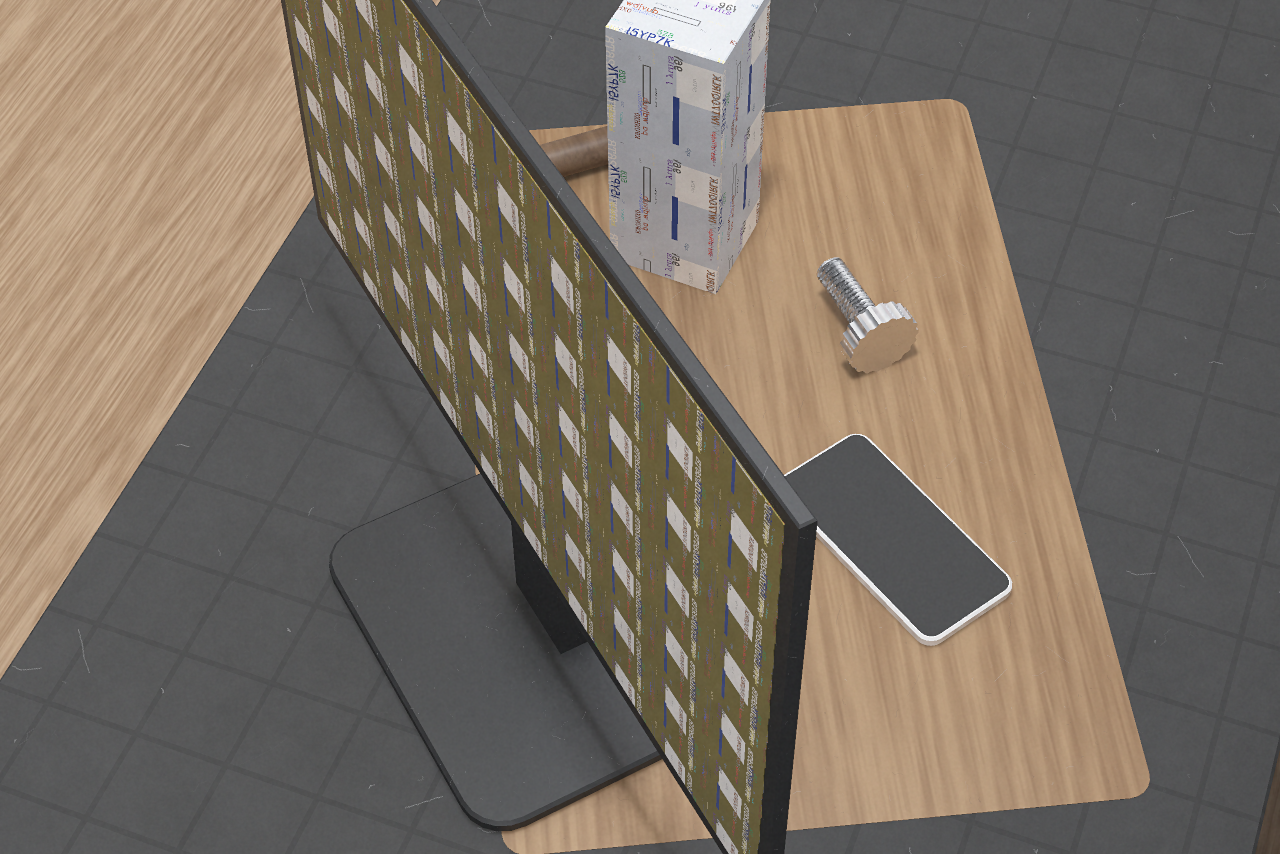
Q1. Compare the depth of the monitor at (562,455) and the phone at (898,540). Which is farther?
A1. The phone.

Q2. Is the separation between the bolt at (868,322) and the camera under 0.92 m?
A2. No.

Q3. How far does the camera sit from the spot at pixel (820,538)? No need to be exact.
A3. ~1.3 m.

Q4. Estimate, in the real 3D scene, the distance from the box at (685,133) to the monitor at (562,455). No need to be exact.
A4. ~0.3 m.

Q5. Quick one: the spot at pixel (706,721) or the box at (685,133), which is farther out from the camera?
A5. The box at (685,133).

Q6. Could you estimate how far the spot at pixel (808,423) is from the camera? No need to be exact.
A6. ~1.4 m.

